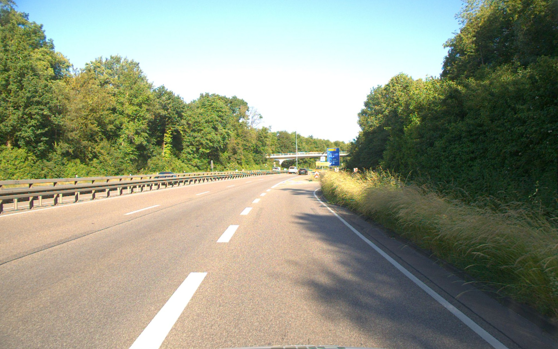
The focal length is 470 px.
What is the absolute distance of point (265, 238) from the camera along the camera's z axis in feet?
34.2

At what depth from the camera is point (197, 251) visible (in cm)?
863

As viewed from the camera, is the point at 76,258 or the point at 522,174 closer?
the point at 76,258

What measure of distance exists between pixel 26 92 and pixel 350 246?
53.5 meters

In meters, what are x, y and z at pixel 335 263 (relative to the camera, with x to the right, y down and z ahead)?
(0.85, 1.44, 7.70)

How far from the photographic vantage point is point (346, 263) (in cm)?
768

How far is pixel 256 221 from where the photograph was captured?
1382 centimetres

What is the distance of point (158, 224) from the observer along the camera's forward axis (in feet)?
41.4

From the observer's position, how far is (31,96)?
52.1 m

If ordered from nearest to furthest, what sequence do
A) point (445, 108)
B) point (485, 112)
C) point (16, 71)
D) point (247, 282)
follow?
point (247, 282)
point (485, 112)
point (445, 108)
point (16, 71)

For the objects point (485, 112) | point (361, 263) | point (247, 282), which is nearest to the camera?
point (247, 282)

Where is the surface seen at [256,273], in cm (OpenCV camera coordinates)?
(-40, 144, 699)

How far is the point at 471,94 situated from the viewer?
1750 centimetres

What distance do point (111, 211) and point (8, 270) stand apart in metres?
9.52

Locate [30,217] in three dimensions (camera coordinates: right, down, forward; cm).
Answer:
(-761, 132, 1410)

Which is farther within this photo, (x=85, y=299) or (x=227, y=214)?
(x=227, y=214)

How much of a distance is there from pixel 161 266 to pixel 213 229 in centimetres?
444

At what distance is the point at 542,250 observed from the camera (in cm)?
458

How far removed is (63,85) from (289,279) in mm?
68333

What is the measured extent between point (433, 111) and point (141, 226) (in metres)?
15.1

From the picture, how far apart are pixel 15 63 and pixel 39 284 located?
55.8m

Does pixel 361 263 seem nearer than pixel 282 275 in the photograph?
No

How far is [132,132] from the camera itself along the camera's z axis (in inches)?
2975
